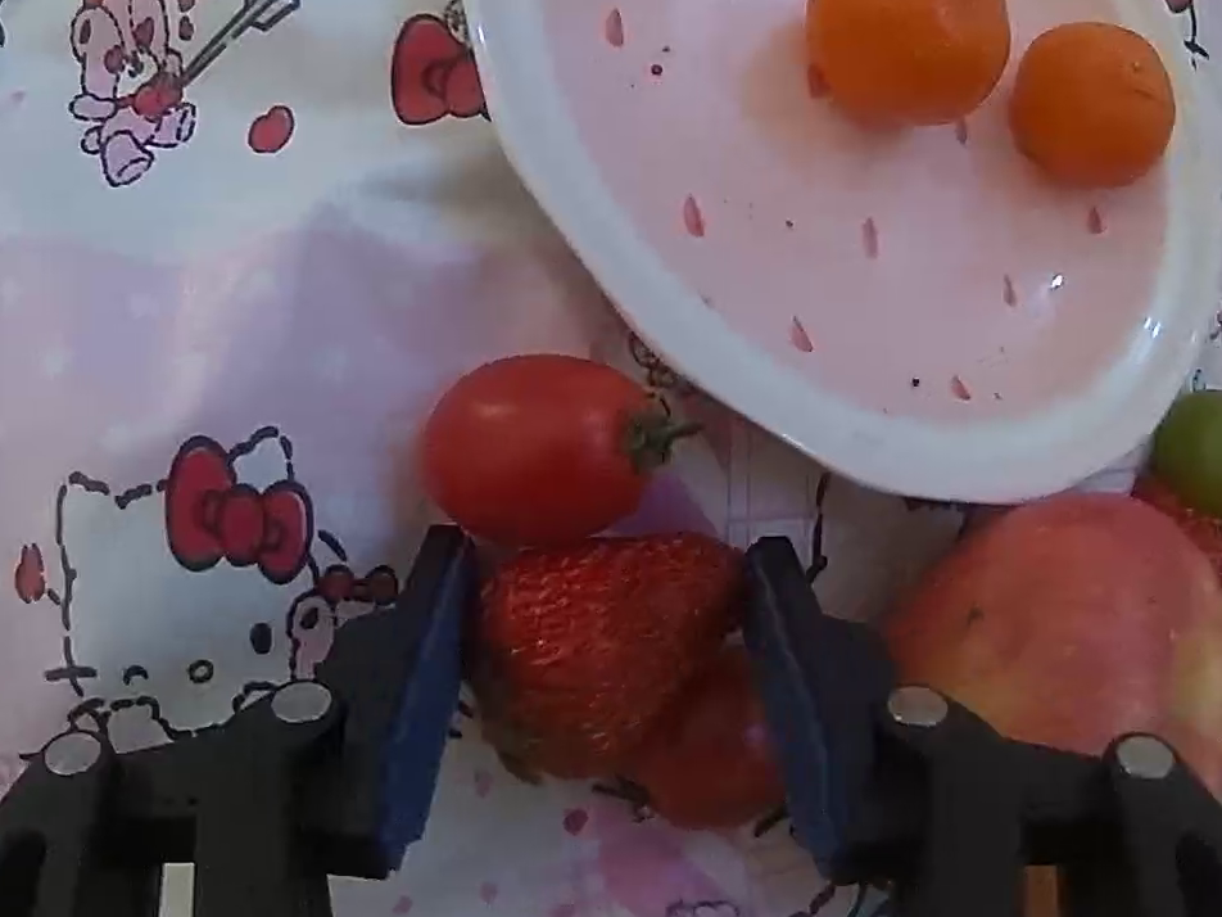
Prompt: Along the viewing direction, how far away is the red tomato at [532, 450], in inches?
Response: 4.1 inches.

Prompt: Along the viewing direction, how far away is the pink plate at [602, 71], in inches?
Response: 5.7 inches.

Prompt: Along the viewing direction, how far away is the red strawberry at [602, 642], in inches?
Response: 3.9 inches.

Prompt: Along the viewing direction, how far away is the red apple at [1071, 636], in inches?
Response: 3.7 inches.

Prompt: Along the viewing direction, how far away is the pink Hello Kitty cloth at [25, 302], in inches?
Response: 3.9 inches.

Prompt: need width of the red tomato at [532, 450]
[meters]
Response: 0.031 meters.

